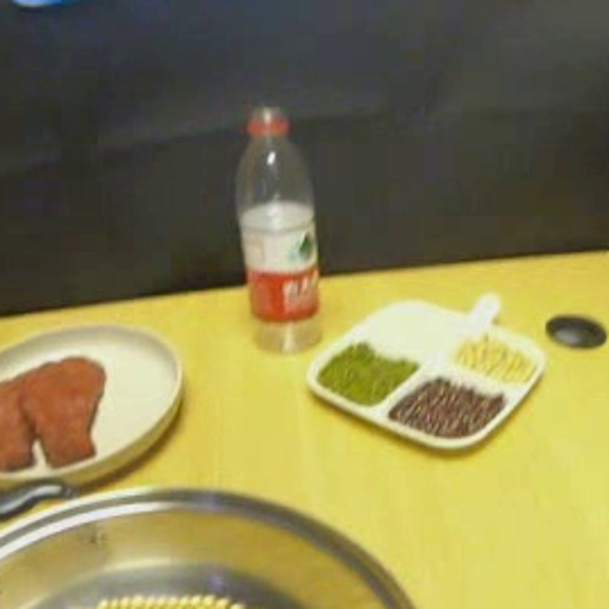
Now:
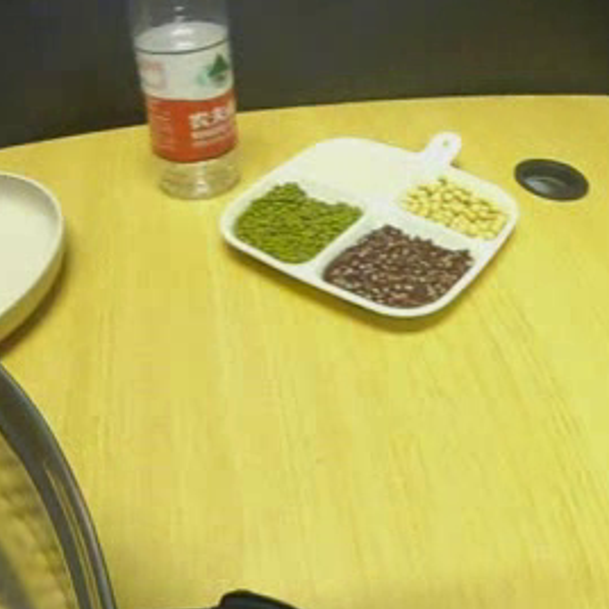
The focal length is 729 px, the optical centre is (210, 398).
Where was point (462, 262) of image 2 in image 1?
[498, 403]
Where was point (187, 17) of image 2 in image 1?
[281, 199]
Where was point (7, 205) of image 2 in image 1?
[132, 354]
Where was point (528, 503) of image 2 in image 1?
[544, 585]
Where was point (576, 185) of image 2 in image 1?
[597, 335]
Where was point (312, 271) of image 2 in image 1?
[379, 412]
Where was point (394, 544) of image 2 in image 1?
out of view
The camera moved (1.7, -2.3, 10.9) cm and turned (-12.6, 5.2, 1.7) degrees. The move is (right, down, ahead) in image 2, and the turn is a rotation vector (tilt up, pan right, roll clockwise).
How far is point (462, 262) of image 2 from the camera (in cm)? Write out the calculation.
In image 1: (498, 403)
Lens distortion: too large to triangulate
Depth by eye ≈ 39.9 cm
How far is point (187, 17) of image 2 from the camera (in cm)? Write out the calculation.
In image 1: (281, 199)
Lens distortion: too large to triangulate
Depth by eye ≈ 39.5 cm
